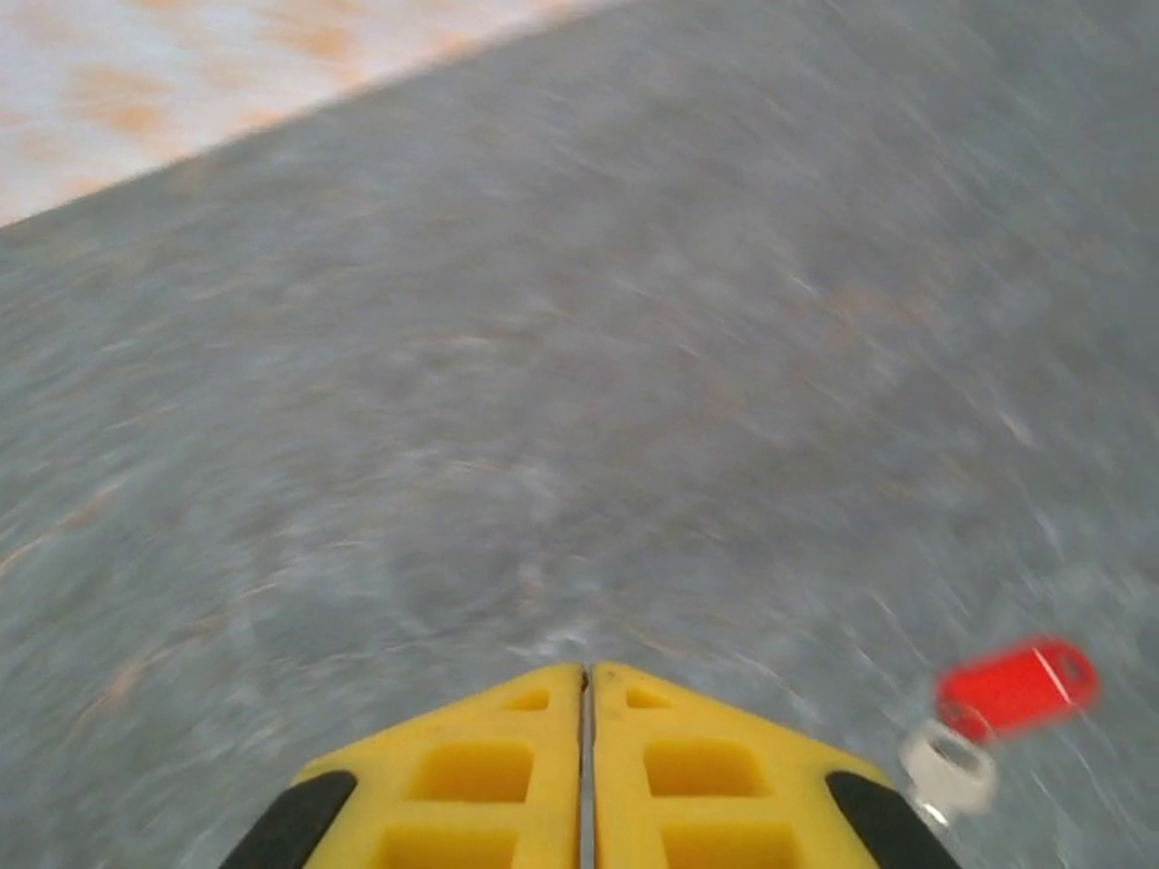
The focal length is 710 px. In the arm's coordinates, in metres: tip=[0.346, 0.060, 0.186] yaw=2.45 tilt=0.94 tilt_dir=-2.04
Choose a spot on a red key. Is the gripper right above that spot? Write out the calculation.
Red key: at (1018, 688)
Where the gripper would land: (731, 742)
Error right in the picture ~ 0.093 m
Error up in the picture ~ 0.015 m
Picture right, in the arm's axes = (cos(yaw), sin(yaw)) = (cos(2.45), sin(2.45)) = (-0.770, 0.638)
Picture up, in the arm's axes = (-sin(yaw), cos(yaw)) = (-0.638, -0.770)
Move = error right * picture right + error up * picture up = 0.093 * (-0.770, 0.638) + 0.015 * (-0.638, -0.770) = (-0.081, 0.048) m
Goal = tip + move = (0.346, 0.060) + (-0.081, 0.048) = (0.265, 0.108) m
Length of the move = sqrt((-0.081)**2 + 0.048**2) = 0.094 m
Lined up (within 0.02 m)? 0.094 >= 0.02, so no
